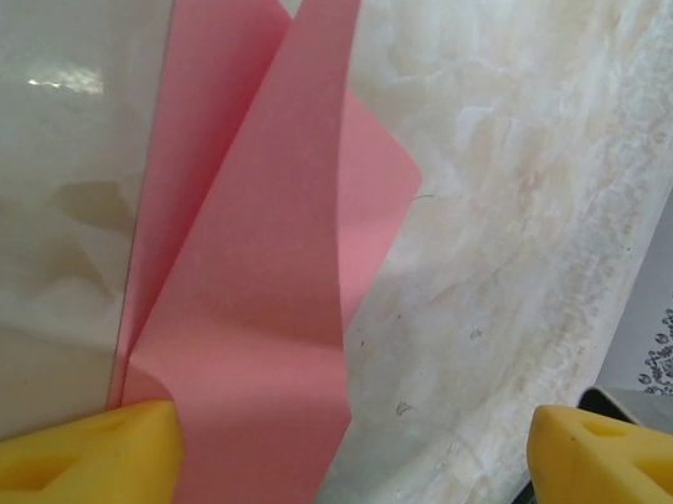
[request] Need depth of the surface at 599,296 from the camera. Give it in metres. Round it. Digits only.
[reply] 0.41
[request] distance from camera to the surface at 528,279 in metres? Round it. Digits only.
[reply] 0.25
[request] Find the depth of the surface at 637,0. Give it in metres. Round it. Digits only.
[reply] 0.23
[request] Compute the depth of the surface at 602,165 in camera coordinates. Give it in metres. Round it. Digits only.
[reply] 0.28
